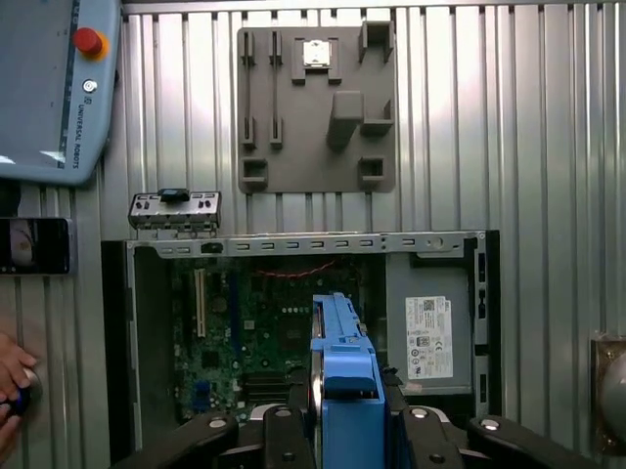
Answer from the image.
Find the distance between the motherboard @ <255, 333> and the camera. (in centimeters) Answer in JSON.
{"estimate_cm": 50.1}
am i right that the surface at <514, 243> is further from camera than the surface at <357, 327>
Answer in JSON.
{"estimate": true}
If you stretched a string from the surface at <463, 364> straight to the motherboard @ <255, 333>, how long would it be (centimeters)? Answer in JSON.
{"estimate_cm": 25.6}
